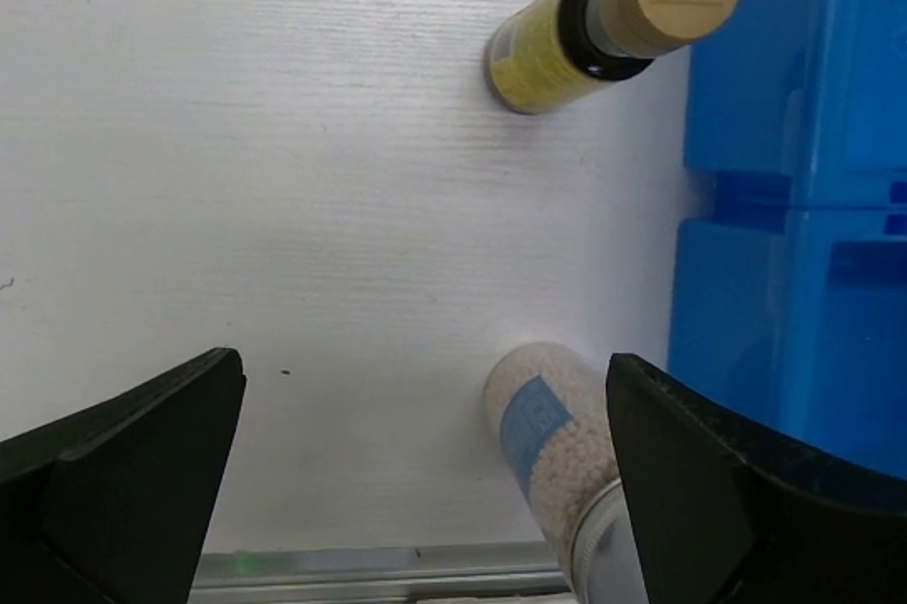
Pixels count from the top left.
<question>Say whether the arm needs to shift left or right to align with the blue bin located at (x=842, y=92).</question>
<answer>right</answer>
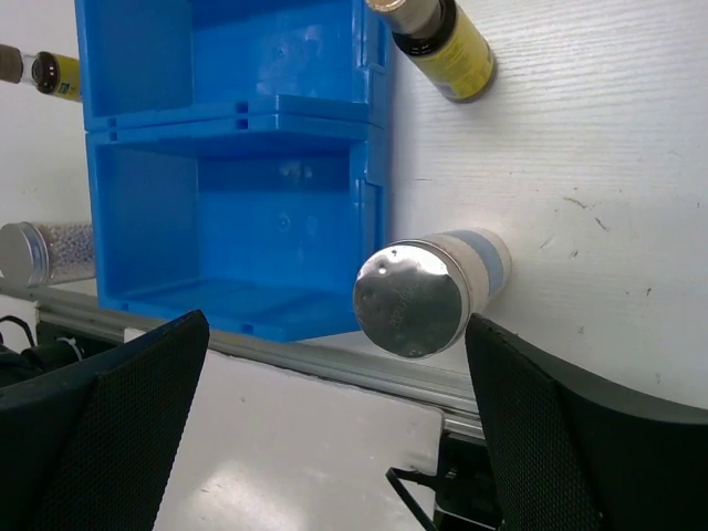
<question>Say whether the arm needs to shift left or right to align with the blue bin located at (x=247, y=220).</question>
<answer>left</answer>
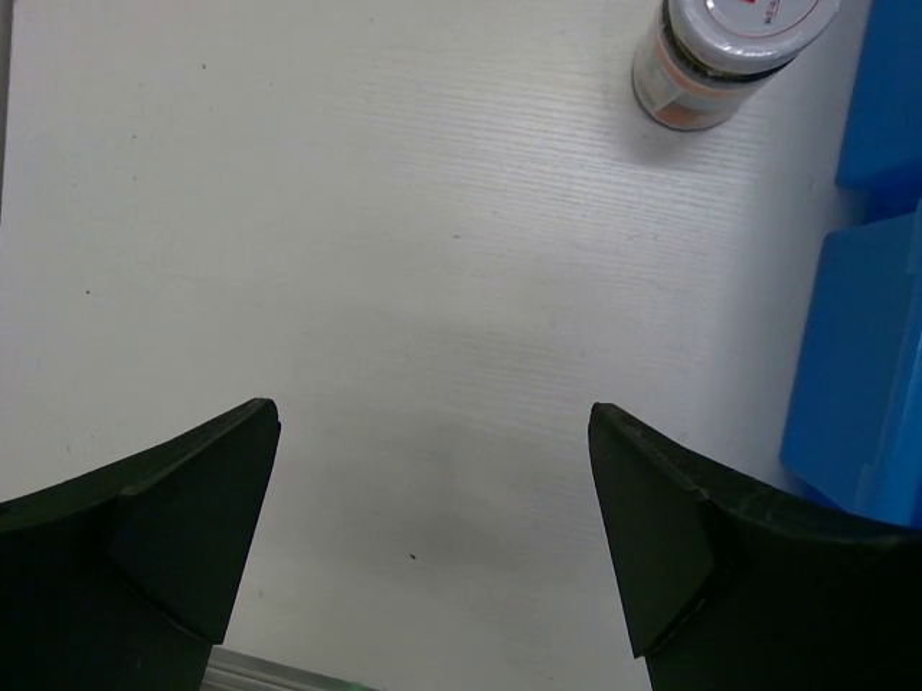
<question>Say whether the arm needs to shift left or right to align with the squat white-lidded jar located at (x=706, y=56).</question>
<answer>right</answer>
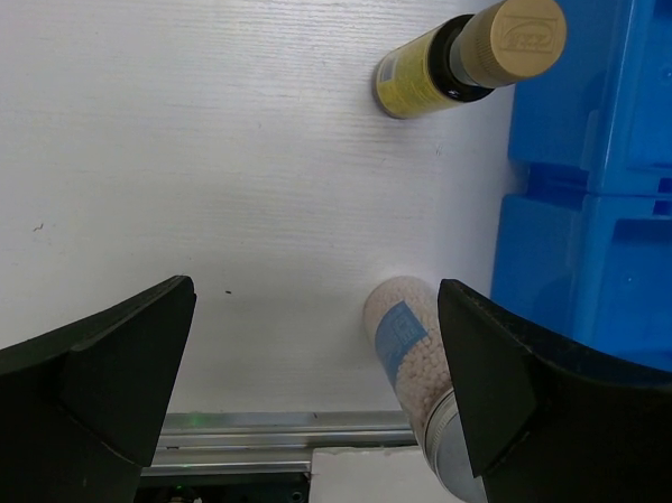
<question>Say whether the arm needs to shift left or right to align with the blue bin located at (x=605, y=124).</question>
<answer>right</answer>
